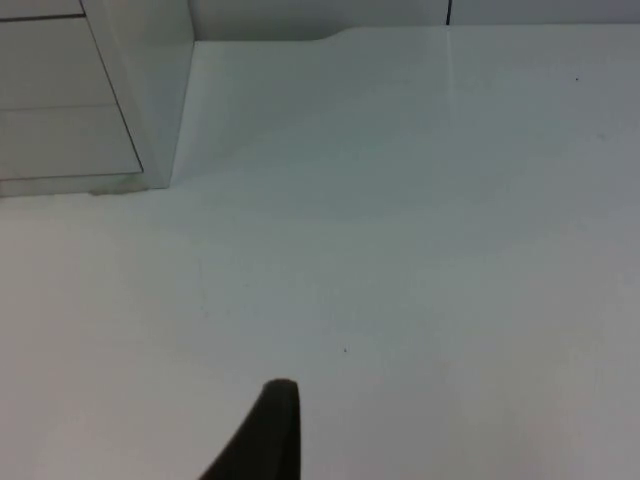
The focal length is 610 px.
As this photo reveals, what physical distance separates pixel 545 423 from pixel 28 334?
0.380 meters

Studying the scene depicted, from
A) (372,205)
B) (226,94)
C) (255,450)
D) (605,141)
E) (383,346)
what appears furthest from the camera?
(226,94)

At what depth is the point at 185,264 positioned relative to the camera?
19.98 inches

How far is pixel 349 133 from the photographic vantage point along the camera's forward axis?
23.91 inches

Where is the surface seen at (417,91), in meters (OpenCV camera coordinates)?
(0.104, -0.176, 0.647)

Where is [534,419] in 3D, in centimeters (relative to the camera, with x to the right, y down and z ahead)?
(14.3, 10.8, 40.8)

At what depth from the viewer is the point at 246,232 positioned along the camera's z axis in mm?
528

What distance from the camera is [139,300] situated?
0.486 meters

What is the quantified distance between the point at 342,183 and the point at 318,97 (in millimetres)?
135

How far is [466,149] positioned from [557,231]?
123 millimetres

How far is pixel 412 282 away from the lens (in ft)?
1.592

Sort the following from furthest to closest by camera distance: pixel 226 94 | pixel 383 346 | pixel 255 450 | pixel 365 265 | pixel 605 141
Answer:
1. pixel 226 94
2. pixel 605 141
3. pixel 365 265
4. pixel 383 346
5. pixel 255 450

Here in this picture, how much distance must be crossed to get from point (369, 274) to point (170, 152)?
23.0 cm

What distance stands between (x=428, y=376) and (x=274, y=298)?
13.3 cm

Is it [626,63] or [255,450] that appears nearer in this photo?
[255,450]

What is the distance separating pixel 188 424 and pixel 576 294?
304mm

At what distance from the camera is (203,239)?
524 millimetres

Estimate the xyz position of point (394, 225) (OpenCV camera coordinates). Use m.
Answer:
(0.065, -0.028, 0.526)

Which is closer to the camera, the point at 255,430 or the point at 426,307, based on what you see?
the point at 255,430

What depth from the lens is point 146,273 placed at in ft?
1.650

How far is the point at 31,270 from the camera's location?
51.1 centimetres

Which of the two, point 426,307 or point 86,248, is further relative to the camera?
point 86,248

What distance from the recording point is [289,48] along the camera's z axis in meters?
0.709
